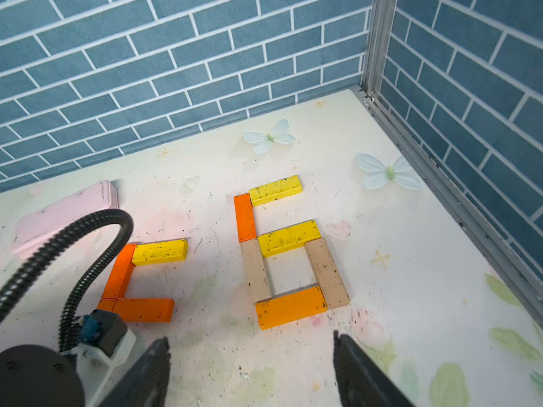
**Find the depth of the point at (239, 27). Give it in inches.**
19.0

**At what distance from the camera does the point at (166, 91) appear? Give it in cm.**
52.9

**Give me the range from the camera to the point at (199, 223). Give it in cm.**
43.0

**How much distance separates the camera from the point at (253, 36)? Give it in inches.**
19.7

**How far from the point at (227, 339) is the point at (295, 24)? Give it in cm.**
54.9

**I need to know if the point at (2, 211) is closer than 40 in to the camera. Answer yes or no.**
yes

